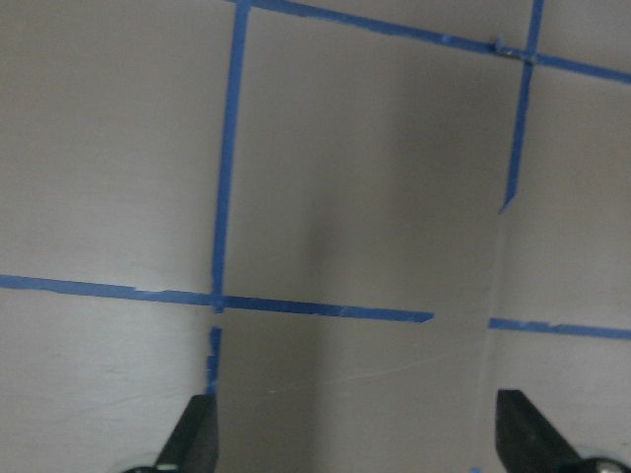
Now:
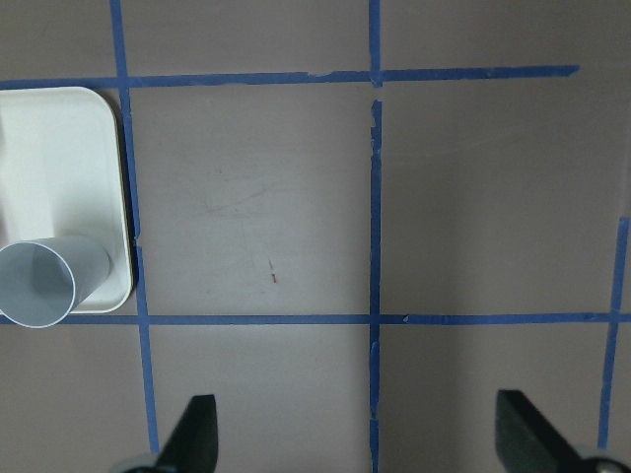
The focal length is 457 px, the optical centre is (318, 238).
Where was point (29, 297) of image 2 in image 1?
out of view
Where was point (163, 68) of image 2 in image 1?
out of view
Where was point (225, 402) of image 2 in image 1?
out of view
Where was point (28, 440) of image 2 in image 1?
out of view
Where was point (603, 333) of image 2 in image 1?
out of view
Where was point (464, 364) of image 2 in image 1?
out of view
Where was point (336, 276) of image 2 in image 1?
out of view
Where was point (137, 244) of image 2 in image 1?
out of view
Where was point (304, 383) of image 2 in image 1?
out of view
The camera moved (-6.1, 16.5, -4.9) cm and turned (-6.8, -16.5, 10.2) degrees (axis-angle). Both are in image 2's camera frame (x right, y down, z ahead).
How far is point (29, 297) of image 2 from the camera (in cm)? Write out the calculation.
Same point in image 1: out of view, so can't triangulate
Depth by eye ~ 41.7 cm
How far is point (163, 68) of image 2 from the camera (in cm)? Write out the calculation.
Same point in image 1: out of view, so can't triangulate
Depth by eye ~ 43.0 cm
